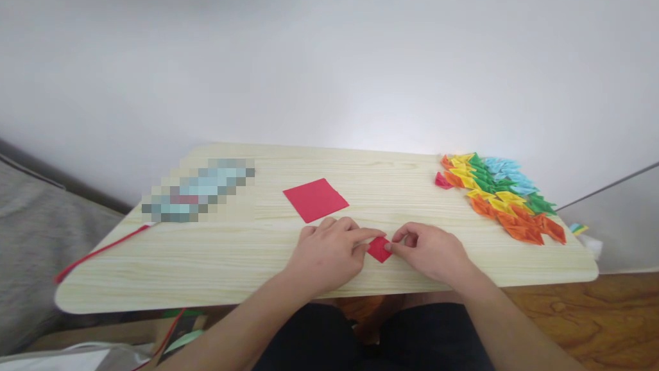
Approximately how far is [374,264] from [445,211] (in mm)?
193

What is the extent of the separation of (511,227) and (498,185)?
0.444 ft

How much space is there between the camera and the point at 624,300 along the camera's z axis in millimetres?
690

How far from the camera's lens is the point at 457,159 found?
452 millimetres

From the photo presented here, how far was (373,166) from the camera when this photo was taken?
45.5 centimetres

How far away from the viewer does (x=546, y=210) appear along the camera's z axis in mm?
337

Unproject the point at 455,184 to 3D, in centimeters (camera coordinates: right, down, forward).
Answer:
(28.5, -0.4, 40.8)

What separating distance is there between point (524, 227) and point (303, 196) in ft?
1.433

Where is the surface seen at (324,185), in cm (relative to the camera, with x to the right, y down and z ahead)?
(-0.6, -0.1, 43.2)

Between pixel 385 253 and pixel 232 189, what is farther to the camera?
pixel 232 189

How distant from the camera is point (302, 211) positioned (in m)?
0.387

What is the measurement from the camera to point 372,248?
329 mm

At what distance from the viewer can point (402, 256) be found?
28.0cm

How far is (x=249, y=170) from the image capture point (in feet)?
1.475

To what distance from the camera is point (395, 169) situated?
1.469 feet

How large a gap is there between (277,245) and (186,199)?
18.3cm

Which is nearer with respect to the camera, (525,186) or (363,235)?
(363,235)

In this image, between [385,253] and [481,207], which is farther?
[481,207]

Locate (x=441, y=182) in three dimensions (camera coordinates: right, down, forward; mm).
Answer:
(250, -9, 412)

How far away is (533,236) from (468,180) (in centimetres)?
19.1

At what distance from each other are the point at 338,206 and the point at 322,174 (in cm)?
10.6
